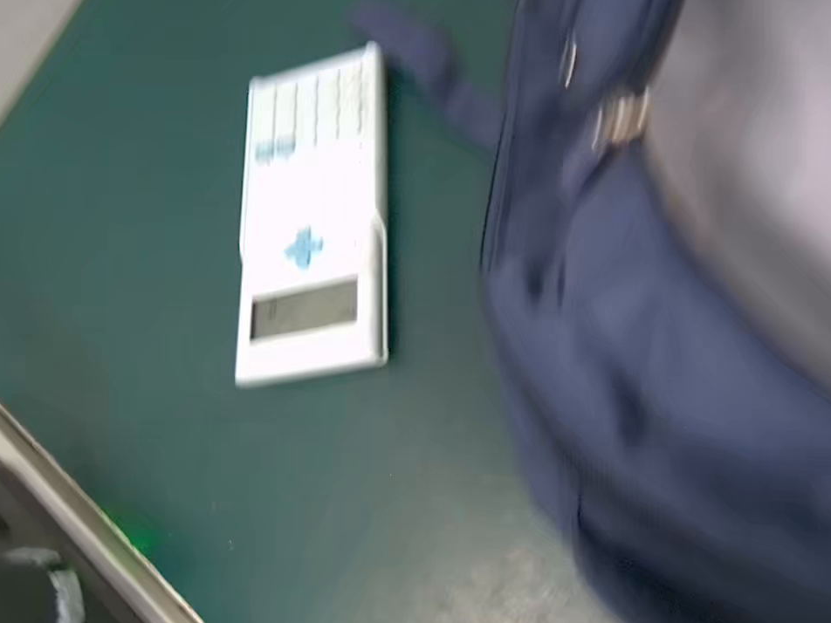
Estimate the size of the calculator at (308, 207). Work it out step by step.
Physical span: about 16.9 cm
Endpoints: (307, 65), (311, 375)
Span in pixels = sqrt((311 - 307)^2 + (375 - 65)^2) = 310 px
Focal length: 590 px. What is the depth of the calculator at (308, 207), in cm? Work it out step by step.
Distance from the camera = focal length * physical span / span in pixels = 590 * 16.9 / 310 = 32.2 cm
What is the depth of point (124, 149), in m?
0.376
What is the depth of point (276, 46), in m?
0.358
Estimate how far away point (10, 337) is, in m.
0.365
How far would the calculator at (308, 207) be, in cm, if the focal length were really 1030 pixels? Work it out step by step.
Distance from the camera = focal length * physical span / span in pixels = 1030 * 16.9 / 310 = 56.2 cm
